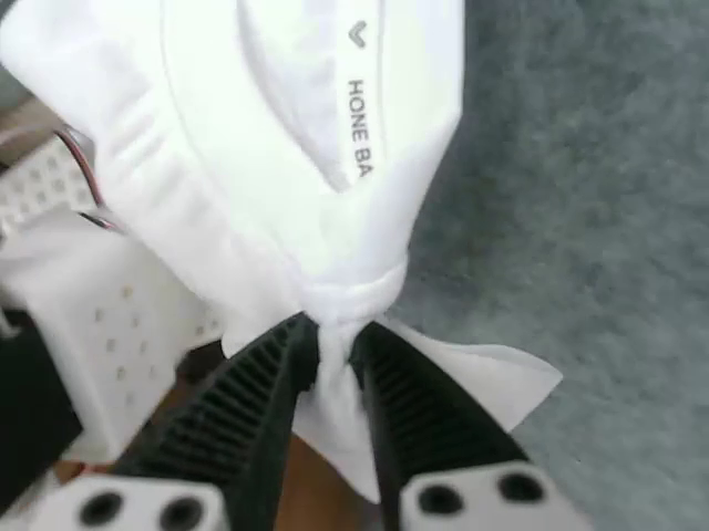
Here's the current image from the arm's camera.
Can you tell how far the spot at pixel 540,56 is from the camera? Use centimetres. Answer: 15.2
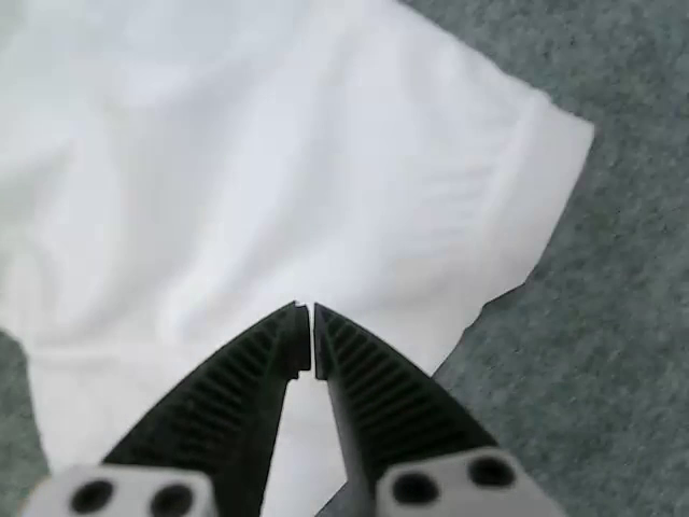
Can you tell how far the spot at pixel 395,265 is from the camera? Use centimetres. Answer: 19.4
